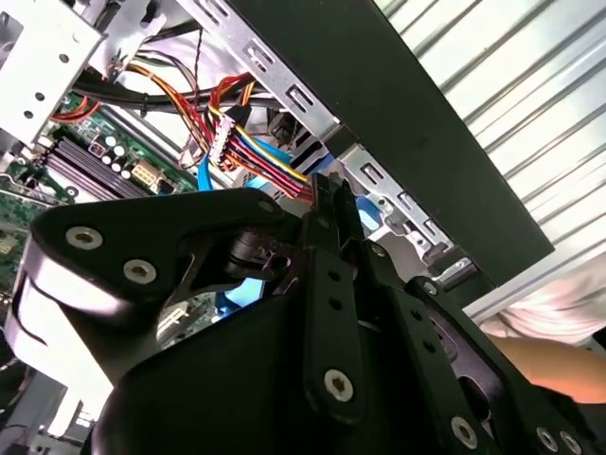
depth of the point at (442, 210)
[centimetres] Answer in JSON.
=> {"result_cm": 17.7}
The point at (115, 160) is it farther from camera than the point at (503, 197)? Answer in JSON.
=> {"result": true}
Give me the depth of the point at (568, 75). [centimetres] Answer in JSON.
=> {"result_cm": 31.7}
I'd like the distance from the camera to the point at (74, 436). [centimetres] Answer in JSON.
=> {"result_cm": 36.4}
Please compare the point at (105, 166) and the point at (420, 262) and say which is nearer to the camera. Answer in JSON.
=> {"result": "point at (420, 262)"}
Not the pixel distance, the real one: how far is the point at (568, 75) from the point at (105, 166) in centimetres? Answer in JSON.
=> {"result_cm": 40.0}
